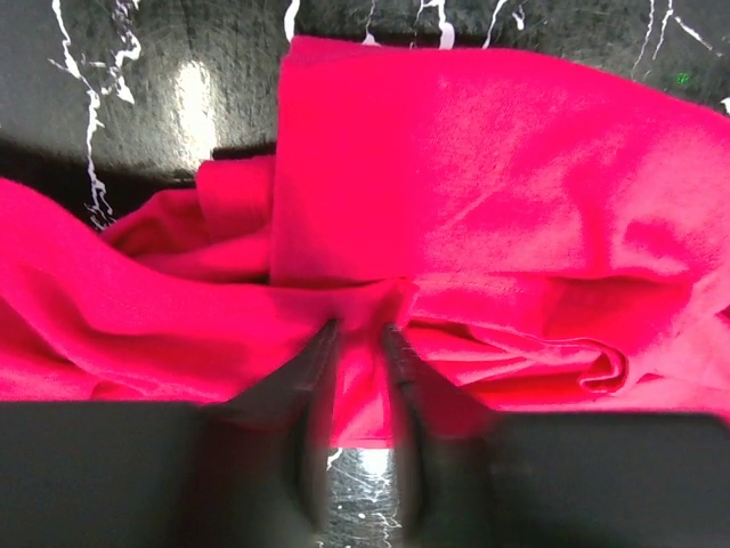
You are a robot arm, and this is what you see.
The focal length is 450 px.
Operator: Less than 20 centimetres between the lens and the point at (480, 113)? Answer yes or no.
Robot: Yes
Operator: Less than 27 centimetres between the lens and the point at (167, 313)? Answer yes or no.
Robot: Yes
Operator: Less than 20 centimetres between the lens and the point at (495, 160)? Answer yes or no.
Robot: Yes
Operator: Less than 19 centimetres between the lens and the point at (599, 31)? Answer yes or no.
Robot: Yes
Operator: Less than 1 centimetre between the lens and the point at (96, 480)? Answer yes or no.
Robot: No
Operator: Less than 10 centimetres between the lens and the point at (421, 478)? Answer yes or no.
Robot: Yes
